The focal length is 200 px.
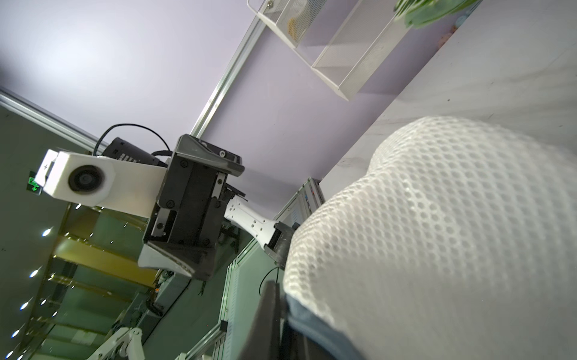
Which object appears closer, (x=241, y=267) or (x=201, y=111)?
(x=201, y=111)

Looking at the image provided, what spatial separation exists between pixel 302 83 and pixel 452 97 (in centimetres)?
34.9

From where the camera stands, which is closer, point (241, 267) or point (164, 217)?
point (164, 217)

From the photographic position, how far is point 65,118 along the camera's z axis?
0.568m

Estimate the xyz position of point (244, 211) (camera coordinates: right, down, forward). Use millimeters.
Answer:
(-103, 83, 512)

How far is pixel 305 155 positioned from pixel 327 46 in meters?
0.302

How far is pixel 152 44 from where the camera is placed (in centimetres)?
50.2

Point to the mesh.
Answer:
(436, 233)

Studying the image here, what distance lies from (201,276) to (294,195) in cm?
61.7

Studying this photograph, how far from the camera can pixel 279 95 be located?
58.5cm

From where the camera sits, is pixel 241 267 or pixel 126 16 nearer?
pixel 126 16

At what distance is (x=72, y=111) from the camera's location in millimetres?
561

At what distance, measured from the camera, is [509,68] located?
1.146 ft

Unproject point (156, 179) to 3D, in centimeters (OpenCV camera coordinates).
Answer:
(-13.3, 0.4, 20.9)

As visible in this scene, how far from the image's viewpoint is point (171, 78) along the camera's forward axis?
541mm

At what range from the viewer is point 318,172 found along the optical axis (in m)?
0.725

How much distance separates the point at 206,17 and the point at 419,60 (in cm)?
57.3

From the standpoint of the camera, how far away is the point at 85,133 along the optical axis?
1.941ft
